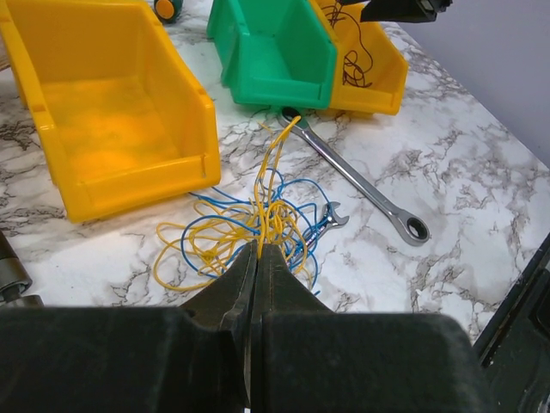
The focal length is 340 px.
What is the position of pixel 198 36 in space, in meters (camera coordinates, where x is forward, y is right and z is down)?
(0.445, -0.104, -0.231)

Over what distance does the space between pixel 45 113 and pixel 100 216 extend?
0.076 meters

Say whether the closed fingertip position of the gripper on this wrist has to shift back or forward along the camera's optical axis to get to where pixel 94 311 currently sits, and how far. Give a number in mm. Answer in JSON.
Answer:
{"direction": "back", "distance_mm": 116}

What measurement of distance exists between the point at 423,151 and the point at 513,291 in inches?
8.63

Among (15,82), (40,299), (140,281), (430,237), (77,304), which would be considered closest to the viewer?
(40,299)

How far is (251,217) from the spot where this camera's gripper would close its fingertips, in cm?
17.1

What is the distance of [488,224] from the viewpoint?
0.460 m

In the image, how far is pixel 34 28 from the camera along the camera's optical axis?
0.888ft

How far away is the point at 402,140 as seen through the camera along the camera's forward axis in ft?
1.612

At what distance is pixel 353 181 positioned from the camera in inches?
15.52

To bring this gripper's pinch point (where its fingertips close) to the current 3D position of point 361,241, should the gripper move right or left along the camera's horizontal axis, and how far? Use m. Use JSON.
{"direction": "right", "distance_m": 0.095}

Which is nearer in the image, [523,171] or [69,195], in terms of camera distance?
[69,195]

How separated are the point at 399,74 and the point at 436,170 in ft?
0.474

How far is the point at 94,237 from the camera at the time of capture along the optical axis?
0.257m

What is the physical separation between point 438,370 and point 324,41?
0.430 meters

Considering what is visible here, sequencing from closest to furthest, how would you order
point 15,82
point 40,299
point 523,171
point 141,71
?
1. point 40,299
2. point 15,82
3. point 141,71
4. point 523,171

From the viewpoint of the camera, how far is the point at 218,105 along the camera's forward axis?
38.7 cm

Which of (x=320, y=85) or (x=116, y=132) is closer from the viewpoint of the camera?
(x=116, y=132)

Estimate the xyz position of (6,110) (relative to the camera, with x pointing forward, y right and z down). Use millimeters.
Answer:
(286, -232, -86)

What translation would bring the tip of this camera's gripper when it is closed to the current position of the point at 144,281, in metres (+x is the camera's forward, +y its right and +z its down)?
(0.104, -0.094, 0.035)

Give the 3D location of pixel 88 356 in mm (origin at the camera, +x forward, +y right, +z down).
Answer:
(30, -17, 13)

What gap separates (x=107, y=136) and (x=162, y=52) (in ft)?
0.296

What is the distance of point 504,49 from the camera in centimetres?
63.5

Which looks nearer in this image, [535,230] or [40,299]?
[40,299]

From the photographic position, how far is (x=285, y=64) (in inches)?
18.73

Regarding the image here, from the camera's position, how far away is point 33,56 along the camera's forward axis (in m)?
0.287

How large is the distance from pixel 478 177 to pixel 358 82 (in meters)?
0.236
